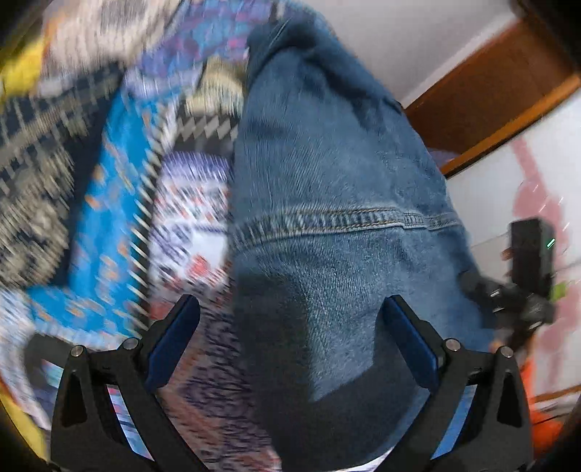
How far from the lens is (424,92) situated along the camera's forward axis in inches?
59.02

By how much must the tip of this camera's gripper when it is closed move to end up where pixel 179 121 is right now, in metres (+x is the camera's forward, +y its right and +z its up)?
(0.006, -0.083, 0.119)

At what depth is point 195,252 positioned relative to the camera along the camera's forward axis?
4.84 inches

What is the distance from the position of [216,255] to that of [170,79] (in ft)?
0.624

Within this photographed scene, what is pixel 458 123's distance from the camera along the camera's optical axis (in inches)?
51.16

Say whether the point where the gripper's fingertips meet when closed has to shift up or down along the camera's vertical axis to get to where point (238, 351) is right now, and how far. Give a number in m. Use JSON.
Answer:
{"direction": "down", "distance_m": 0.034}

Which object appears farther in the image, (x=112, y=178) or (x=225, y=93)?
(x=225, y=93)

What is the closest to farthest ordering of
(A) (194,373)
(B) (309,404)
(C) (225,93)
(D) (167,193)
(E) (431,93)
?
1. (B) (309,404)
2. (A) (194,373)
3. (D) (167,193)
4. (C) (225,93)
5. (E) (431,93)

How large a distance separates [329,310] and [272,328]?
2.6 centimetres

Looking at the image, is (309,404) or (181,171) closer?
(309,404)

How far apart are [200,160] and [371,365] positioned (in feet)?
0.518

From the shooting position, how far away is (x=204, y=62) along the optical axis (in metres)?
0.163

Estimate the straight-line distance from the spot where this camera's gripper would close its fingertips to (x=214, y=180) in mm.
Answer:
86

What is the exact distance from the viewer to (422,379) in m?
0.062

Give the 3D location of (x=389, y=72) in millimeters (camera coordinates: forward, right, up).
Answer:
(1373, 825, 1369)

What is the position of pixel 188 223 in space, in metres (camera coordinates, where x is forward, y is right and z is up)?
(0.125, -0.062, 0.007)

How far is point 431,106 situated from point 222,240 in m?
2.222

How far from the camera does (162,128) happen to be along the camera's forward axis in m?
0.133

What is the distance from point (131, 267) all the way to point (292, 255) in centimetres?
9.8

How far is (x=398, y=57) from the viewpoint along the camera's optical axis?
1203 millimetres

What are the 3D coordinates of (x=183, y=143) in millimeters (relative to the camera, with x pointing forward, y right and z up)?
(133, -75, 64)

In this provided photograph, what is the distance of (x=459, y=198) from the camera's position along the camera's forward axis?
3.277 ft

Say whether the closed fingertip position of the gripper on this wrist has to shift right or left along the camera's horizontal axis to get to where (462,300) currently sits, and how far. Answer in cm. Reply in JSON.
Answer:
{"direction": "right", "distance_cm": 14.8}

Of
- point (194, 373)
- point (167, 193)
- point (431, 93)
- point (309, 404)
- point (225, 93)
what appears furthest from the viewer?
point (431, 93)

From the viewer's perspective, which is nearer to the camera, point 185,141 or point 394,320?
point 394,320

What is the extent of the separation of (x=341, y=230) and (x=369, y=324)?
0.049 metres

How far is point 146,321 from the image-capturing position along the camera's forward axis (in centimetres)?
10.5
